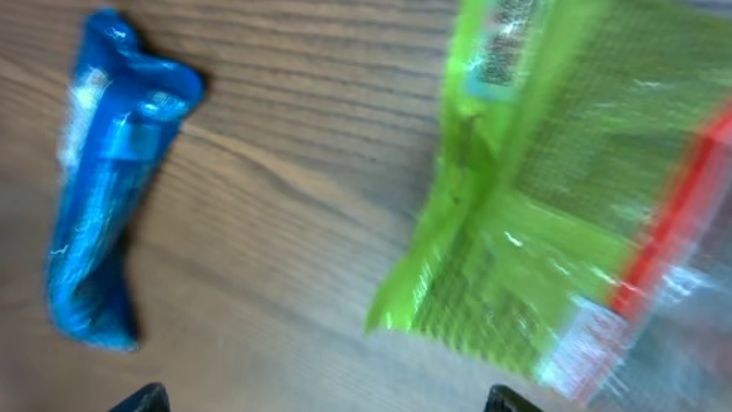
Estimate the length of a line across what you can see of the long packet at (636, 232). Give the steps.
Actual span ~ 14.3 cm
Endpoints: (586, 404), (701, 14)
Span in pixels = sqrt((701 - 586)**2 + (404 - 14)**2) = 407 px
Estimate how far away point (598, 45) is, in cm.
13.0
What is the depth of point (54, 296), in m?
0.244
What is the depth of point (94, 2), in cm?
22.6
